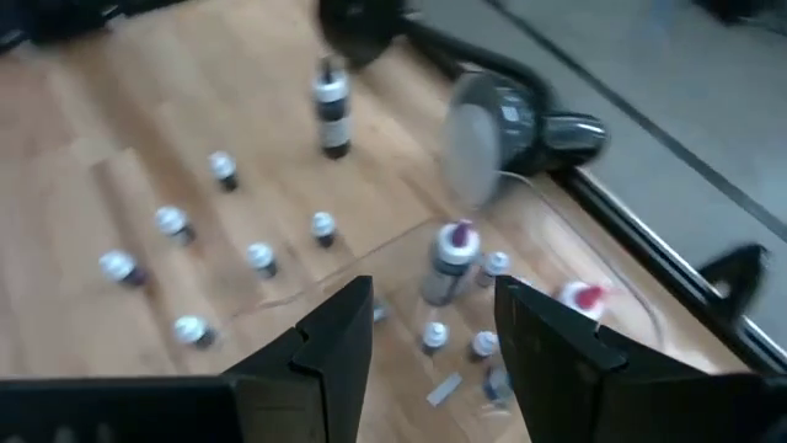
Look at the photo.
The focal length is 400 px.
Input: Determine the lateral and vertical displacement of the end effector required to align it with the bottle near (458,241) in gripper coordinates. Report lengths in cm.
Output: right by 2.8, down by 5.5
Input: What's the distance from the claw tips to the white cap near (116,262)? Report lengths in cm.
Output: 32.9
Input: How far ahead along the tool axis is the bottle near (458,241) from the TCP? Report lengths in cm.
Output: 16.4
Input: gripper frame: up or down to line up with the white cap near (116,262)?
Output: down
